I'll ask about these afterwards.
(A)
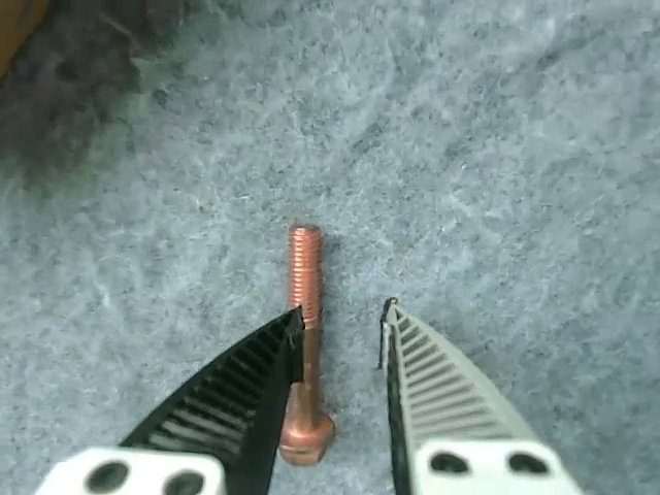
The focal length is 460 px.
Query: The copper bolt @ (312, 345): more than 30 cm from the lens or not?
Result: no
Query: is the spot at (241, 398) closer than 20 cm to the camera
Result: yes
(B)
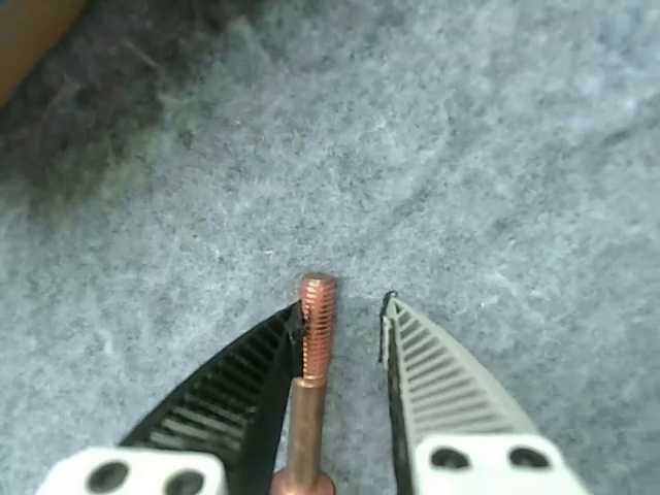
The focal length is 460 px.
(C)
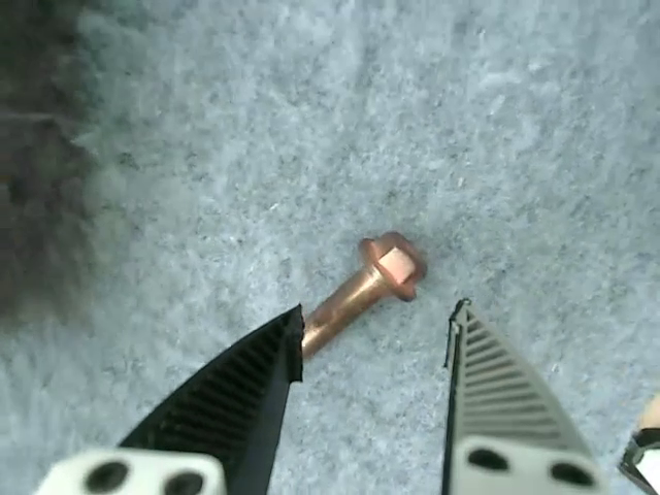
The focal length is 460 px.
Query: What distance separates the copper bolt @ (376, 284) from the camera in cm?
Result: 12.6
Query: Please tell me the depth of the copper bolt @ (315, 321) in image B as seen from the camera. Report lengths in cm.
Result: 12.3
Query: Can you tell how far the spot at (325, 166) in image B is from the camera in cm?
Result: 11.8
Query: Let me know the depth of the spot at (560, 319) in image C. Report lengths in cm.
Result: 15.0
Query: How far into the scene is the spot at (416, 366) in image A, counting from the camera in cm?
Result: 10.1
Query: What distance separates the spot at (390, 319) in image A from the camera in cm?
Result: 11.8
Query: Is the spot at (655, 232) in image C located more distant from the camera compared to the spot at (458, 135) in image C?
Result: yes
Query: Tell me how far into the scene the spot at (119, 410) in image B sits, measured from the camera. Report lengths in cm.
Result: 14.5
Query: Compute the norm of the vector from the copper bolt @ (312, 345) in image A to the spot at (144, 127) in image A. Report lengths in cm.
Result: 8.2
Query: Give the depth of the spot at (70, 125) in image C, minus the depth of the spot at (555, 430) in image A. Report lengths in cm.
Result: -4.5
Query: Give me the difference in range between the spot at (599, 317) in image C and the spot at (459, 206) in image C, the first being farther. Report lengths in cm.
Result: 2.5
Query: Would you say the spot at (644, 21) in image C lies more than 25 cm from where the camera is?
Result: no
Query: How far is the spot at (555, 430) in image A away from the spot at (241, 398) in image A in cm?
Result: 11.0
